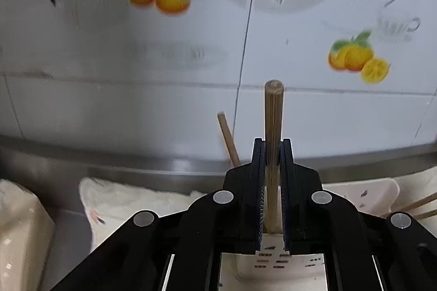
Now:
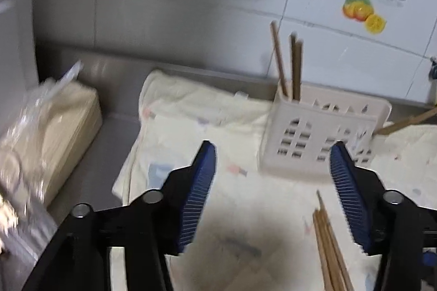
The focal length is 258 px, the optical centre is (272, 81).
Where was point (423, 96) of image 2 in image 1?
[431, 135]
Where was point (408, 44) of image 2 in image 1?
[417, 85]
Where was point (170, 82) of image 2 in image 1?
[107, 190]
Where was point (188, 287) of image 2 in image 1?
out of view
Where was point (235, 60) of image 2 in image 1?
[184, 147]
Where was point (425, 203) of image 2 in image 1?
hidden
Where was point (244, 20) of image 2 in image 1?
[184, 97]
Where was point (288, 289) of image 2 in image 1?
out of view
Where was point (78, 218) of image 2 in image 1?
on the gripper
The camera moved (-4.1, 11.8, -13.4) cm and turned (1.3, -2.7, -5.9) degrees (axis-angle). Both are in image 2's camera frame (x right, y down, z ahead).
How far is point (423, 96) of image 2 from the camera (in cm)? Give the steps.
Same point in image 1: (431, 135)
Lens distortion: too large to triangulate
Estimated depth ≈ 55.8 cm
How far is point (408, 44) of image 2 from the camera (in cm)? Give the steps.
Same point in image 1: (417, 85)
Lens distortion: too large to triangulate
Estimated depth ≈ 48.8 cm
